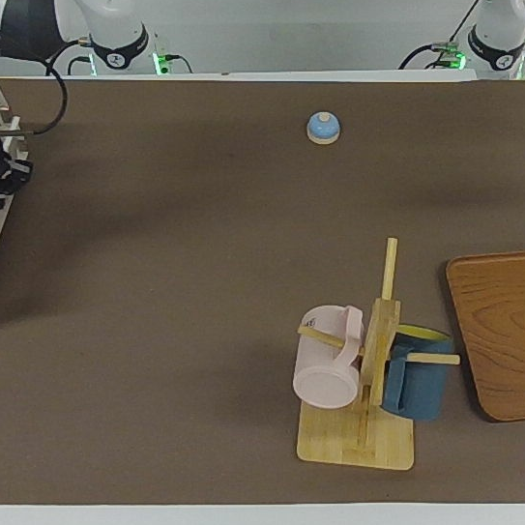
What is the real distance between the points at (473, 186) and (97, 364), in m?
0.707
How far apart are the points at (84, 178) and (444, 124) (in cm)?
69.6
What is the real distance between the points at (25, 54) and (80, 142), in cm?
49.6
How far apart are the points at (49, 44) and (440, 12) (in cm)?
145.8
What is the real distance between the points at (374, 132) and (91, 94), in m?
0.580
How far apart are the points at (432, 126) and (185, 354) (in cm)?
63.9
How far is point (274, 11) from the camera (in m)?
1.848
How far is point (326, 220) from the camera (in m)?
1.045
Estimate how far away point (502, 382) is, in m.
0.876
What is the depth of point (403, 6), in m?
1.855
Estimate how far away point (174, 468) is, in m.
0.808
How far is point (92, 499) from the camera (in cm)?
78.1
